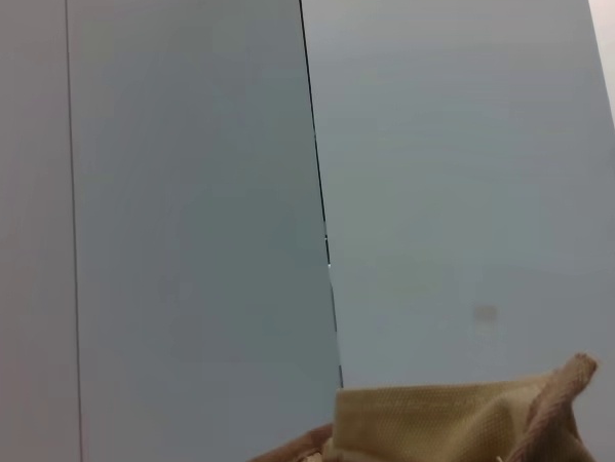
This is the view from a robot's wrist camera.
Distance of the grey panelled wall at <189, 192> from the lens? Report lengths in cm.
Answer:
59.0 cm
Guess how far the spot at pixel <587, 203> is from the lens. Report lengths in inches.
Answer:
27.9 in
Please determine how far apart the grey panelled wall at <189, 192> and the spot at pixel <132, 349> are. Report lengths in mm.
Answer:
155 mm
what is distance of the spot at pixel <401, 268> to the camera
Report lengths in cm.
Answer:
67.6 cm
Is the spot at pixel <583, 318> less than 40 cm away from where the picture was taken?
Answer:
no
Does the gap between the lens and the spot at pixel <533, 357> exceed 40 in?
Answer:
no
